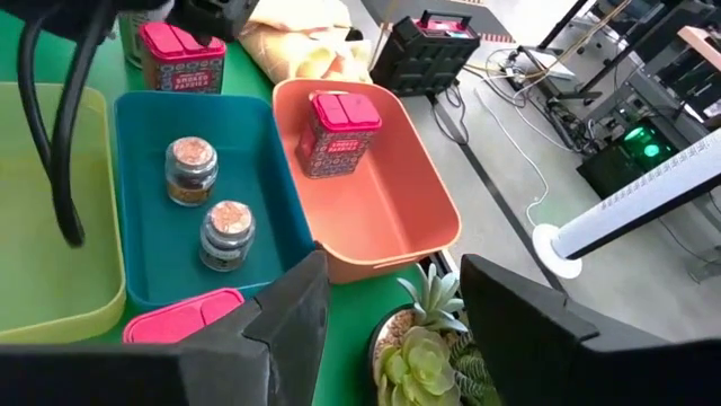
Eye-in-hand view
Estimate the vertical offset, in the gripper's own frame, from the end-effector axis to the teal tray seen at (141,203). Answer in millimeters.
down: 53 millimeters

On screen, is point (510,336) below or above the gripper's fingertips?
below

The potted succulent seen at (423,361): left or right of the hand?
right

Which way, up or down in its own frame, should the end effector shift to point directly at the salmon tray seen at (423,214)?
down

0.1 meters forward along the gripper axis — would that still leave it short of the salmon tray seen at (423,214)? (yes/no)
yes

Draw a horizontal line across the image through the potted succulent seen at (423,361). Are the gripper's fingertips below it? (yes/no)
no

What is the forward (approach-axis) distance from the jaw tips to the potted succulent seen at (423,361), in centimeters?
about 10.0 centimeters

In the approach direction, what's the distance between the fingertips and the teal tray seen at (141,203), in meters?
about 0.198 meters

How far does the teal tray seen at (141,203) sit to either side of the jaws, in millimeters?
left: 206 millimeters

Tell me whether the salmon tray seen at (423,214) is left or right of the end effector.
right

